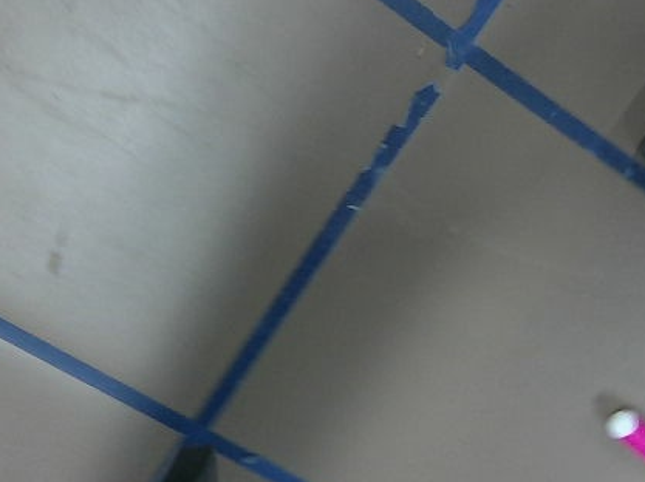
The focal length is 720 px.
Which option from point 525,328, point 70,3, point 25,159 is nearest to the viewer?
point 70,3

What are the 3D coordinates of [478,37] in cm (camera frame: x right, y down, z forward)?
(7.1, -9.3, 32.0)

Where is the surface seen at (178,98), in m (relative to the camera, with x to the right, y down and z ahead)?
(-0.066, -0.066, 0.332)

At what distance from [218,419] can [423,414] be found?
0.353ft

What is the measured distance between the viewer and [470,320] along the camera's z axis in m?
0.367

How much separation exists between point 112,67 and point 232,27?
58mm

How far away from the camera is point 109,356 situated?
1.235 feet

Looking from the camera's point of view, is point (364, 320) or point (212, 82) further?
point (364, 320)

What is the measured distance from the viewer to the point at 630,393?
0.379m

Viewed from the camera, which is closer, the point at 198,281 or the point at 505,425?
the point at 198,281

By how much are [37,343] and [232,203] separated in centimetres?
12.4

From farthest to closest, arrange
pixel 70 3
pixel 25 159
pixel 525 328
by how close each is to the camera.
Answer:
pixel 525 328 → pixel 25 159 → pixel 70 3

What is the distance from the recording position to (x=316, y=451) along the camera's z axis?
1.291ft

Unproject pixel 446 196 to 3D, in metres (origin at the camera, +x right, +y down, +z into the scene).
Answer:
(0.060, -0.021, 0.345)

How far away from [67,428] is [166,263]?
4.26 inches

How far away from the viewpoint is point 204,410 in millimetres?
386

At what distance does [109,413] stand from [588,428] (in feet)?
0.837

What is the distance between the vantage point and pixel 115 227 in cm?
35.4

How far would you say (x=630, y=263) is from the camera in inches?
13.98

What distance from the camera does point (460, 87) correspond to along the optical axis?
32.8 cm

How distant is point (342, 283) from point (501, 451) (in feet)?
0.434

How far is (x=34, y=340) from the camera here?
0.374 metres
